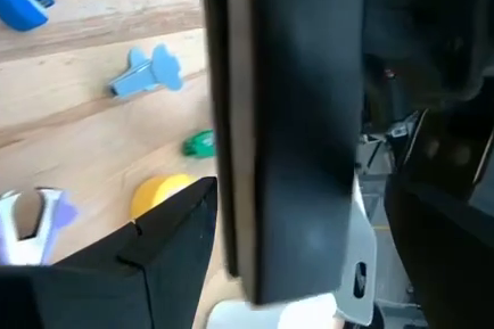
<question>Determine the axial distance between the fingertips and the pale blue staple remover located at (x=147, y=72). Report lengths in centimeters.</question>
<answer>17.6 centimetres</answer>
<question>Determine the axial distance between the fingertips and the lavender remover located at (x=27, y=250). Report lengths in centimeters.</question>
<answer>7.1 centimetres</answer>
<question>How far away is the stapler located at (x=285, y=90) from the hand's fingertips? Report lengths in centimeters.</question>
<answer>3.2 centimetres</answer>
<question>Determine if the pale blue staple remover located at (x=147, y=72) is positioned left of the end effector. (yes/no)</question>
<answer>yes</answer>
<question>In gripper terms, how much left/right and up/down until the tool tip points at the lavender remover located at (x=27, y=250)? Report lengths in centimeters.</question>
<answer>14.4 centimetres left / 8.1 centimetres down</answer>
